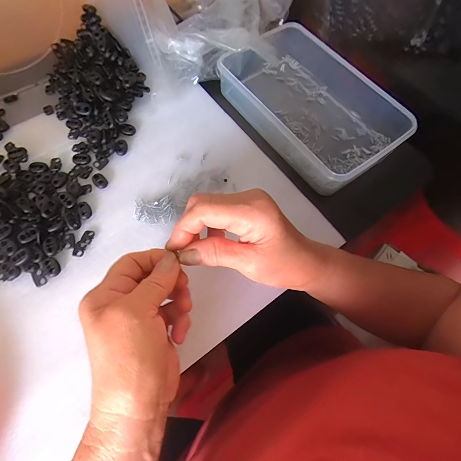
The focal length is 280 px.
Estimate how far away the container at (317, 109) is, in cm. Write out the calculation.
Edges: (224, 54), (352, 181)
Physical span ≈ 23.8 cm
Span in pixels = √((352 - 224)² + (181 - 54)²) = 180 px
Depth = focal length · physical span / span in pixels = 280 · 23.8 / 180 = 37.0 cm
